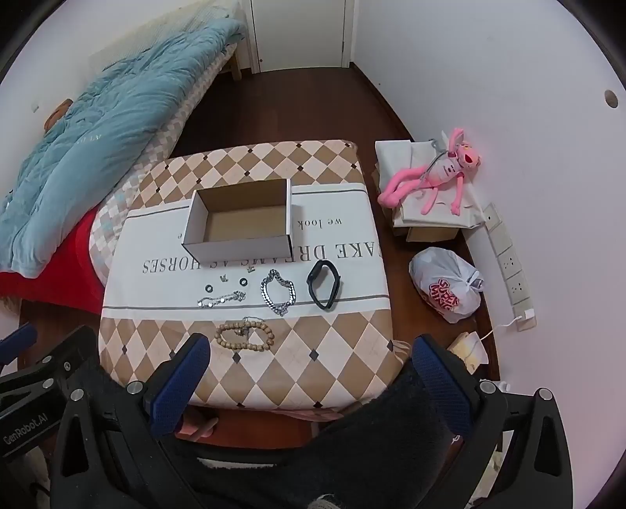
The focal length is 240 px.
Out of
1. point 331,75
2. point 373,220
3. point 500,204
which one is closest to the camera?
point 373,220

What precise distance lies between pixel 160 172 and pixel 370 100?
159.6 centimetres

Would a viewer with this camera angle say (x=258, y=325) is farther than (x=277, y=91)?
No

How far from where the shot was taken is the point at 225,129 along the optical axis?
51.03 inches

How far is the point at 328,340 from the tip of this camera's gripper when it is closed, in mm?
243

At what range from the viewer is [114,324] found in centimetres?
35.7

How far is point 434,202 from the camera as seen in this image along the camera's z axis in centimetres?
78.2

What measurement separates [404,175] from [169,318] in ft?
2.811

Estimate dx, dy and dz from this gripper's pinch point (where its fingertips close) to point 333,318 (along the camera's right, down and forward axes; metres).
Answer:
(0.034, 0.046, 0.243)

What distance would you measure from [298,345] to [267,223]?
0.229 meters

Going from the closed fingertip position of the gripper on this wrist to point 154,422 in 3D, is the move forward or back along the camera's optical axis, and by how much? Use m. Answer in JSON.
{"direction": "back", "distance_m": 0.077}

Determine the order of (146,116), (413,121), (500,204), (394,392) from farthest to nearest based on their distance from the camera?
(413,121), (500,204), (146,116), (394,392)

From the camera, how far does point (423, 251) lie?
83.4cm

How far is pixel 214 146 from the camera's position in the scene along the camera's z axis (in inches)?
48.37

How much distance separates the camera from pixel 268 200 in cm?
44.9

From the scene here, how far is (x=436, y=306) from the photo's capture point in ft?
2.343

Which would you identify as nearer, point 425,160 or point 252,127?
point 425,160

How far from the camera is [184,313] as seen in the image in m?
0.374

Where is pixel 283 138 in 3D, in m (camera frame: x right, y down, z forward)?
(-0.156, -0.724, 1.233)

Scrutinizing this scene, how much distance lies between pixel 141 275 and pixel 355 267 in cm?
41.9

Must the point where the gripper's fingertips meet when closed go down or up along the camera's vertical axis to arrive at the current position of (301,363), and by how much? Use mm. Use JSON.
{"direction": "down", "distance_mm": 110}

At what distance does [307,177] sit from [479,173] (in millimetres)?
661

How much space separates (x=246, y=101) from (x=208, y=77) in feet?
1.972

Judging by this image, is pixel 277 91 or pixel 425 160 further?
pixel 277 91

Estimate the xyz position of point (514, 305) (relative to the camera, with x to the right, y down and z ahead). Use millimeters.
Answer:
(669, 130, 575)

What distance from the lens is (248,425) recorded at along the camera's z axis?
2.137ft

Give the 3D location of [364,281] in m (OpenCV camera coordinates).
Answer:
(0.090, 0.025, 0.397)
